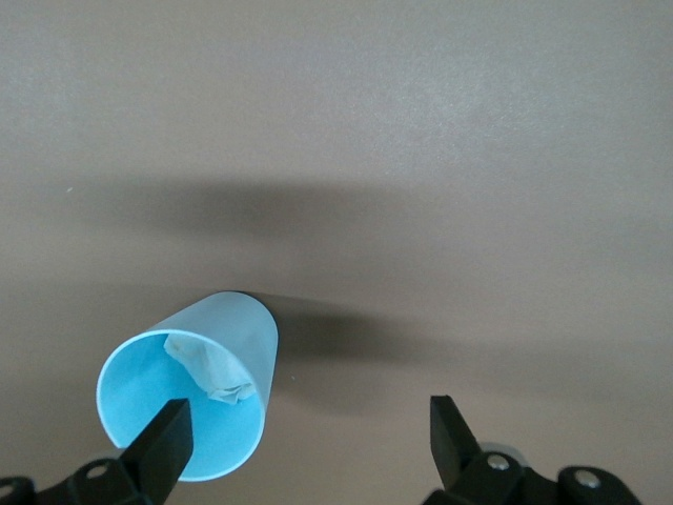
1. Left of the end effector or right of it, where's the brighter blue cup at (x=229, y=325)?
left
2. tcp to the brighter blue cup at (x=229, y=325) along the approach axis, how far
4.1 cm
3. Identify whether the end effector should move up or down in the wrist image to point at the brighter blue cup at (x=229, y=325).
up
